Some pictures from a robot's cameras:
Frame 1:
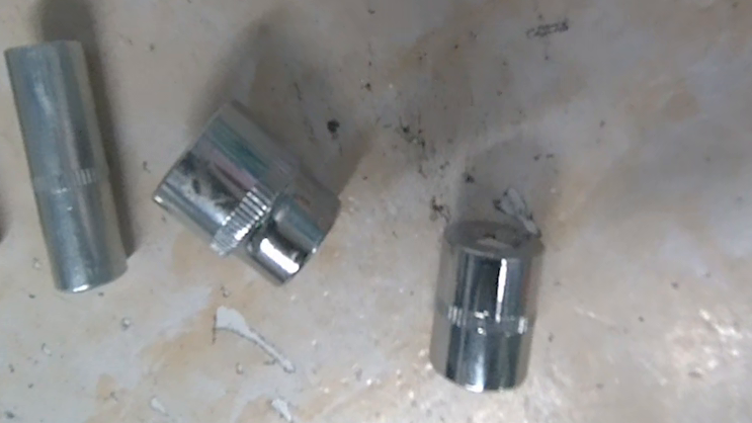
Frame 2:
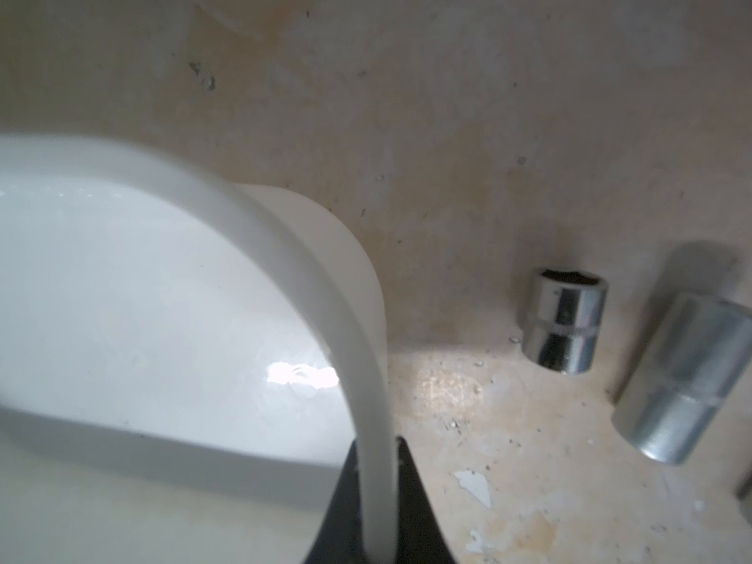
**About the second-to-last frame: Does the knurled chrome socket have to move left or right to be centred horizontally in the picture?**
Right.

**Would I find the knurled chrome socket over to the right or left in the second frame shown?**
Right.

